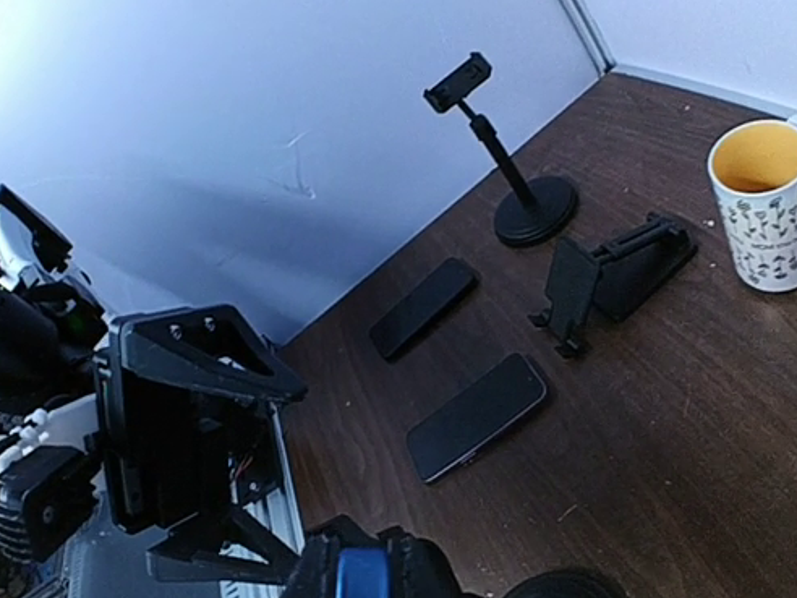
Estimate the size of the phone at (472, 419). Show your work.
Physical size ≈ 14.7 cm
Edge pixels: (414, 464), (537, 371)
Apparent size = sqrt((537 - 414)^2 + (464 - 371)^2) = 154 px
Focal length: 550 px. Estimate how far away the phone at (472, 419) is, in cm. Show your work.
Depth = focal length * physical size / apparent size = 550 * 14.7 / 154 = 52.5 cm
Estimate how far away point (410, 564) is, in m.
0.078
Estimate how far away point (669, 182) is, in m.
0.538
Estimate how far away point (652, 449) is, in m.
0.368
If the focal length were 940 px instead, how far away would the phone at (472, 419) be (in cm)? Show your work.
Depth = focal length * physical size / apparent size = 940 * 14.7 / 154 = 89.7 cm
